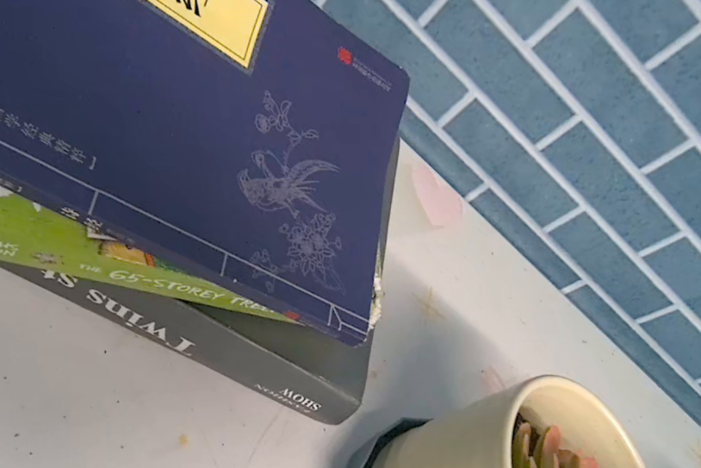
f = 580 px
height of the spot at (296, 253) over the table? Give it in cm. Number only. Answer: 7.5
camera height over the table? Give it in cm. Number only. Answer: 24.4
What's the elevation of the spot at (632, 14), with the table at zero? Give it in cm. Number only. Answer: 14.7
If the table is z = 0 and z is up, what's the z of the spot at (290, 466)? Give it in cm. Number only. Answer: 0.0
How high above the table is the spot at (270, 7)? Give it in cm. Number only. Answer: 9.3
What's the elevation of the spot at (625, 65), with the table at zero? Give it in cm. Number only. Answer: 12.7
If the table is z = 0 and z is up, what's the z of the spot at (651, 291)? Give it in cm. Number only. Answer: 4.0
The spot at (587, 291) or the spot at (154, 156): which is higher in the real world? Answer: spot at (154, 156)
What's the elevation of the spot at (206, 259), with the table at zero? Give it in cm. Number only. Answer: 7.3
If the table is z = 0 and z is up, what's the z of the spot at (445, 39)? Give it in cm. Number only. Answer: 5.7
